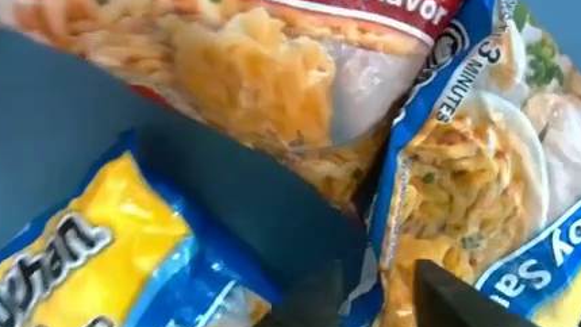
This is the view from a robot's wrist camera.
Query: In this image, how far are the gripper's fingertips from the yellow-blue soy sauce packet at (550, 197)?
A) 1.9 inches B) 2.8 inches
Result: A) 1.9 inches
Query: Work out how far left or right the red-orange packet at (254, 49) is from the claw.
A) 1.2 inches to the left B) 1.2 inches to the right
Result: A) 1.2 inches to the left
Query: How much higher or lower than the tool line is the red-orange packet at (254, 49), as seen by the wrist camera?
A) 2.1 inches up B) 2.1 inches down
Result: A) 2.1 inches up
